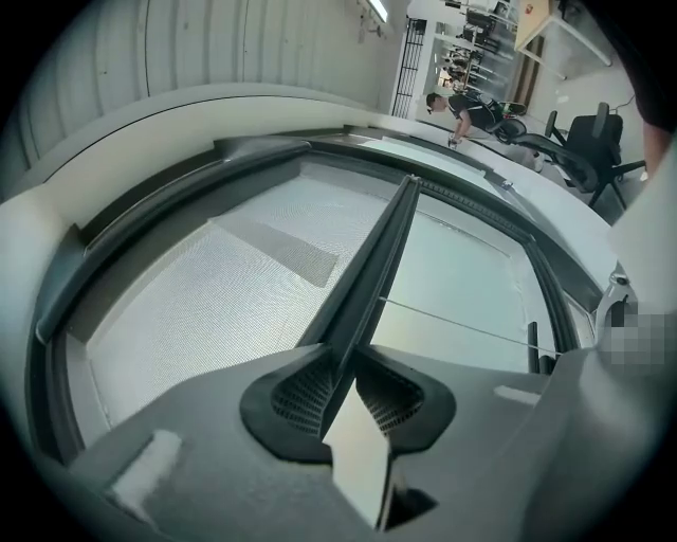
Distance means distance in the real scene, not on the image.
1. Please estimate how far the spot at pixel (264,258) lies from the spot at pixel (232,277). Reply in plain English.
Approximately 5.9 centimetres.
2. please estimate depth for the spot at pixel (219,326)
Reply in plain English.
Around 16.5 centimetres.
3. Find the distance between the spot at pixel (232,277) and the camera. Reply in plain English.
Looks like 21.2 centimetres.
4. In terms of depth, which comes first from the camera: the spot at pixel (227,270) or the spot at pixel (213,330)? Reply in plain English.
I'd say the spot at pixel (213,330).
5. Which is closer to where the photo was taken from, the spot at pixel (264,258) or the spot at pixel (372,212)? Reply in plain English.
The spot at pixel (264,258) sits closer.
6. Please tell me the depth of the spot at pixel (281,255) as seen from the camera. Reply in plain English.
Approximately 25.0 centimetres.
